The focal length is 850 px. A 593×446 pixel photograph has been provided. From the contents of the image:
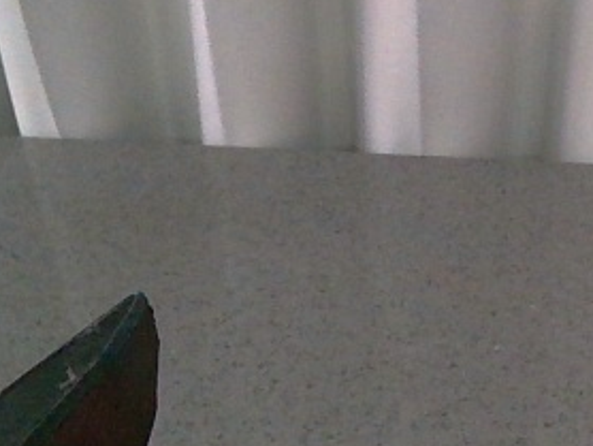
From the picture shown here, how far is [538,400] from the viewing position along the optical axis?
465 millimetres

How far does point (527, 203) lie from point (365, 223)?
12.3cm

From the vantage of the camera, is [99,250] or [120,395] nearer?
[120,395]

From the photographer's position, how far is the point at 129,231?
63.4 cm

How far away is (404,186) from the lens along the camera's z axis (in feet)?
2.145

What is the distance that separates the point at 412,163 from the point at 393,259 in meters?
0.128

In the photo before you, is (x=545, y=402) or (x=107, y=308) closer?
(x=545, y=402)

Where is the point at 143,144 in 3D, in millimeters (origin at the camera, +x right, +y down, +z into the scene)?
(-127, -68, 741)

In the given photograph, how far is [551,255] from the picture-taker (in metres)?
0.570

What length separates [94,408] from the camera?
9.1 centimetres

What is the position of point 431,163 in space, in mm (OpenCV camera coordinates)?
(110, -48, 681)

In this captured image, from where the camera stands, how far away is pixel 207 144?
2.403 feet

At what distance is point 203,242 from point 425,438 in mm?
232

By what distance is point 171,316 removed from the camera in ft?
1.814

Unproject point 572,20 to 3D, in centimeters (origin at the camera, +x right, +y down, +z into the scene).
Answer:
(21.0, -15.4, 61.6)

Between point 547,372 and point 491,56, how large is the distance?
27.2 centimetres

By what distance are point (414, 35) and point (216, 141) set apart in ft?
0.649

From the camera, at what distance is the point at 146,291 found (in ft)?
1.894

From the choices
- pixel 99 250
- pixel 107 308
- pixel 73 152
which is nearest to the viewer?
pixel 107 308

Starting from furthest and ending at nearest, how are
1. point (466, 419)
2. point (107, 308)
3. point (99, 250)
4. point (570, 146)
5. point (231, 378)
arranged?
point (570, 146) → point (99, 250) → point (107, 308) → point (231, 378) → point (466, 419)

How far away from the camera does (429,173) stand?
2.194 feet

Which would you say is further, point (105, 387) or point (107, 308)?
point (107, 308)

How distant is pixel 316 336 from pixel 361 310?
34 millimetres
